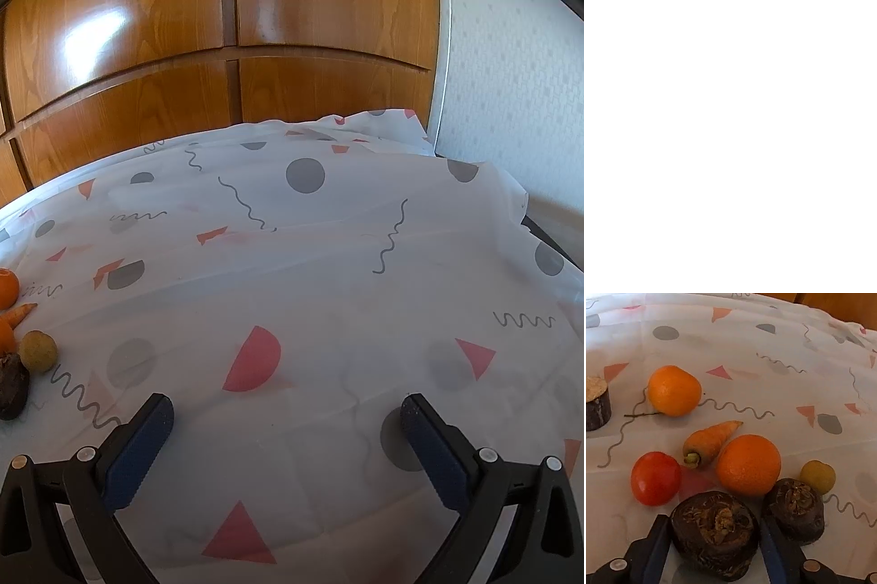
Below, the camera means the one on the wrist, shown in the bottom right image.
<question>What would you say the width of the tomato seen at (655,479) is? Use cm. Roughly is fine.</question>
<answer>Approximately 3 centimeters.</answer>
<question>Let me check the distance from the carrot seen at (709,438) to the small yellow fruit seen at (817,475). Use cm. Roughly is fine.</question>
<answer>Approximately 8 centimeters.</answer>
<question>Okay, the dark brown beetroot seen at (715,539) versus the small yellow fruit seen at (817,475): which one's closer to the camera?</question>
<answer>The dark brown beetroot.</answer>
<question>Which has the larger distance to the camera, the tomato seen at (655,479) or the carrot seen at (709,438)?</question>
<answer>The carrot.</answer>
